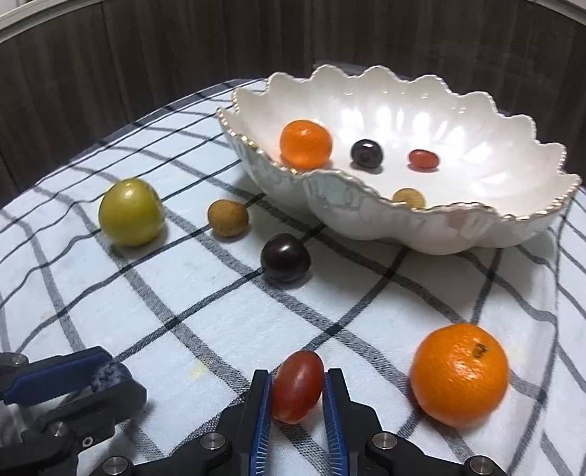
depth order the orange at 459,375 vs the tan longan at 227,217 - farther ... tan longan
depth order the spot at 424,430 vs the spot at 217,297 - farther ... spot at 217,297
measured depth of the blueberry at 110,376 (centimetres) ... 11.7
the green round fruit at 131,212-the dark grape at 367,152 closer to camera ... green round fruit
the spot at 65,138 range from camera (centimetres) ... 74.1
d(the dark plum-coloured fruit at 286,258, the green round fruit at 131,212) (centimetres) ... 10.4
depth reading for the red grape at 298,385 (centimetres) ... 10.7
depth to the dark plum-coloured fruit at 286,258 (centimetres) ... 17.7
